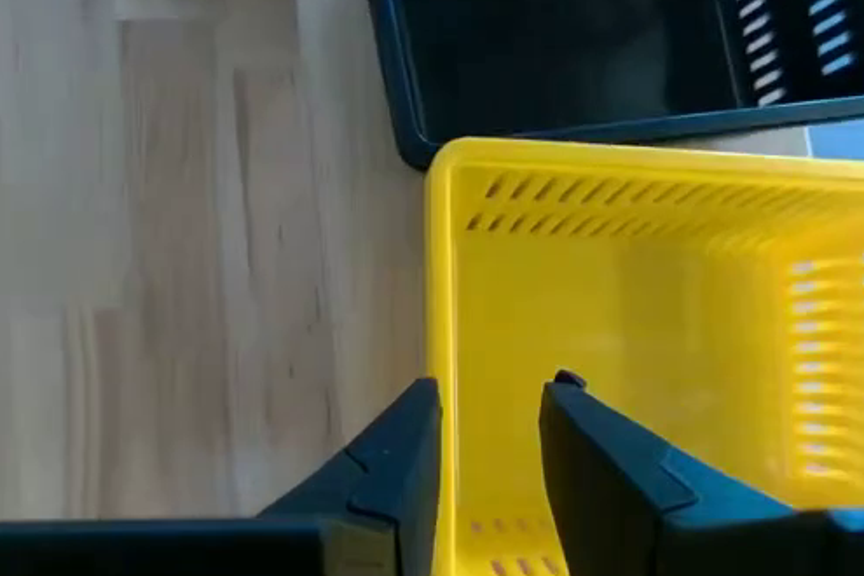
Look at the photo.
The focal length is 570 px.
**Question:** To push the black basket at (606, 65) off the farther of the photo's left and right edges, which side of it do I poke, right or left?
**Answer:** right

**Question:** Which thirds line could the yellow basket at (746, 285) reach without crossing the centre of the frame: right or left?
**Answer:** right

**Question:** To group a napkin with the black basket at (606, 65), which side of the photo, left or right, should it be placed on?
**Answer:** right

